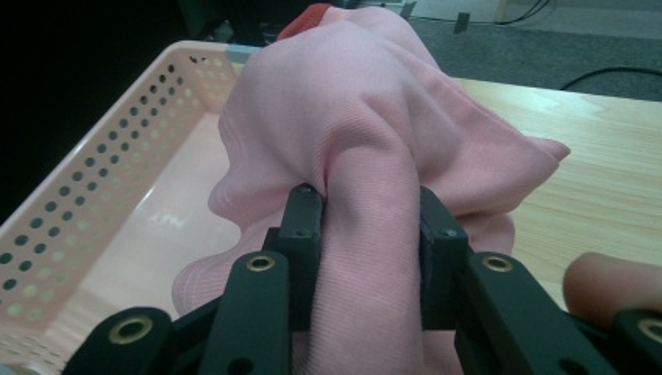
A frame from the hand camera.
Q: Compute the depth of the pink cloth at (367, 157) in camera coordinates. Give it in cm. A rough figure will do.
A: 8 centimeters.
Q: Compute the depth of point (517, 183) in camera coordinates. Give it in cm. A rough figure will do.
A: 13 centimeters.
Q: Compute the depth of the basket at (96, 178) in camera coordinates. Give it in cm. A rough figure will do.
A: 29 centimeters.
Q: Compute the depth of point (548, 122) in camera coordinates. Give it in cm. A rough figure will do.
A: 31 centimeters.
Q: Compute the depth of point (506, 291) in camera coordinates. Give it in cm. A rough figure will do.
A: 6 centimeters.
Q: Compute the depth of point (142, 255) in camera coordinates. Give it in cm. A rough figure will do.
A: 31 centimeters.
